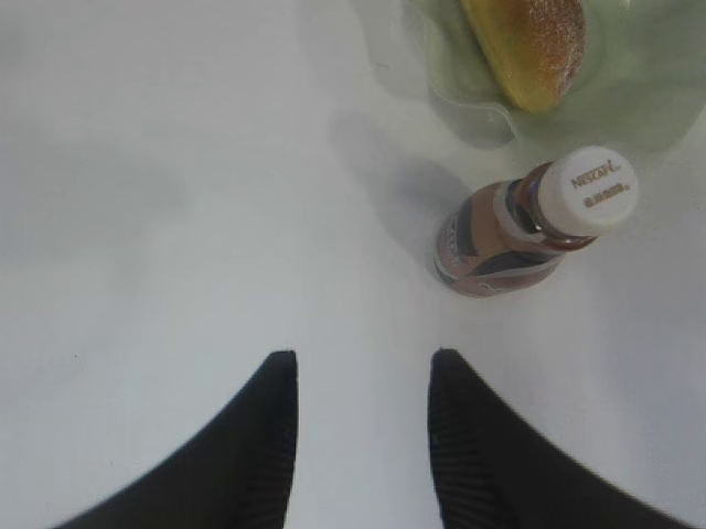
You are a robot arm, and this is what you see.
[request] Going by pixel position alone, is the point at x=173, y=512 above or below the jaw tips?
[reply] Below.
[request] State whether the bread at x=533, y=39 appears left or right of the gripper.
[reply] Right.
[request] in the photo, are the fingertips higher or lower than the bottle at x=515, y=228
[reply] Lower.
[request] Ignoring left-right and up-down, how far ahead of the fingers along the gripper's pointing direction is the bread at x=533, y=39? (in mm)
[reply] About 246 mm.
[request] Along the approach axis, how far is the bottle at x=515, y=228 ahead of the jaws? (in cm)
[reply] About 12.0 cm.
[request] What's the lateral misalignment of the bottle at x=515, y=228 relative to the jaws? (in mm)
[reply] 66 mm to the right.
